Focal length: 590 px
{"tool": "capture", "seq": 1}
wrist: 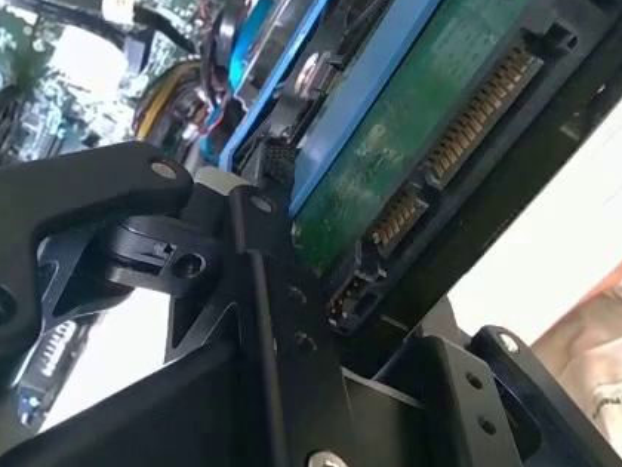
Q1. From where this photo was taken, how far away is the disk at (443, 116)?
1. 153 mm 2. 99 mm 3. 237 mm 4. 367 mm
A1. 2

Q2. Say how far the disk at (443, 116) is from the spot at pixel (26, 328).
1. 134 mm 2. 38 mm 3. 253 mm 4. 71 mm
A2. 4

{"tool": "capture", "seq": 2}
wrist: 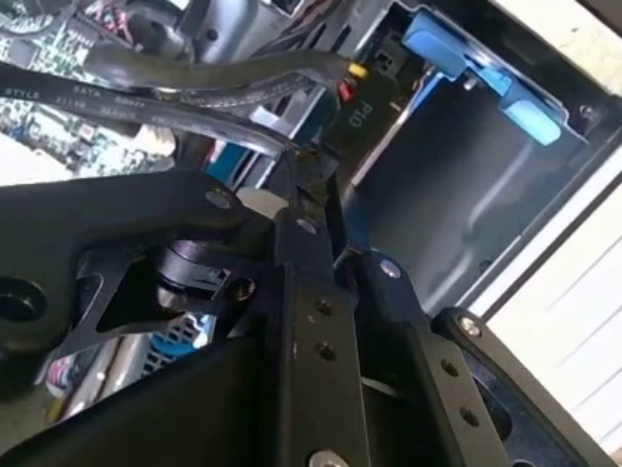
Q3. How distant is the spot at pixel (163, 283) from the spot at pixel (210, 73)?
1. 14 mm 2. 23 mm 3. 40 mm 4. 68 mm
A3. 4

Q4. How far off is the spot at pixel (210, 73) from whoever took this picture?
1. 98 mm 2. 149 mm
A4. 2

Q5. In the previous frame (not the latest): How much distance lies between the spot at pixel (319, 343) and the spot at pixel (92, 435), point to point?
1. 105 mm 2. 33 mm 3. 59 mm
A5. 2

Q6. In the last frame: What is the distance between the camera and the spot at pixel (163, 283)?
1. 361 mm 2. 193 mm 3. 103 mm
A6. 3

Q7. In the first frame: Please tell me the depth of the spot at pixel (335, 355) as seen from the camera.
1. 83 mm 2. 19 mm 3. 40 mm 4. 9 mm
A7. 1

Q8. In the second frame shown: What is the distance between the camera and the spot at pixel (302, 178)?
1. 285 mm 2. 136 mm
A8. 2

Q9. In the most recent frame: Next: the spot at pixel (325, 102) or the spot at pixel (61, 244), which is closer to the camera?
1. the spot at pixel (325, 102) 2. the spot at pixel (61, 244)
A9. 2

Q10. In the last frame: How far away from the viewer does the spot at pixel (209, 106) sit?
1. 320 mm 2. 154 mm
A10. 2

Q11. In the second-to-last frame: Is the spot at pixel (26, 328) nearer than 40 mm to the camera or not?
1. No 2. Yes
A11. 1

